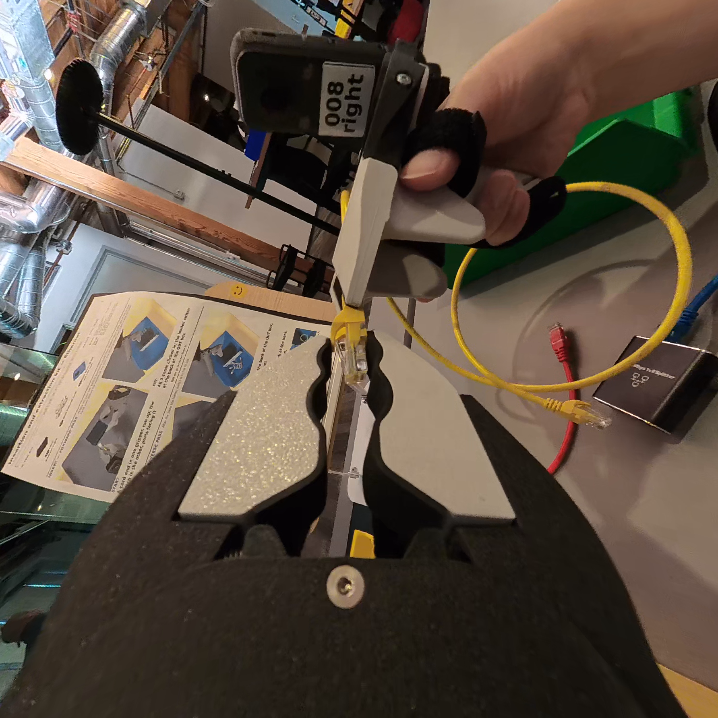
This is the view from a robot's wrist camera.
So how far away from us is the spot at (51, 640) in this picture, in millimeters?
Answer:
45 millimeters
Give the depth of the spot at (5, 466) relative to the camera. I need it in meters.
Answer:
0.434 meters
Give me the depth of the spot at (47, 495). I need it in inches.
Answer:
183.0 inches
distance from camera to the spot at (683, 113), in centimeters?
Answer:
25.8 centimeters
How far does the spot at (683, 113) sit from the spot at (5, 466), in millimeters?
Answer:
832 millimeters
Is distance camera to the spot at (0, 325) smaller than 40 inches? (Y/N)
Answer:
N
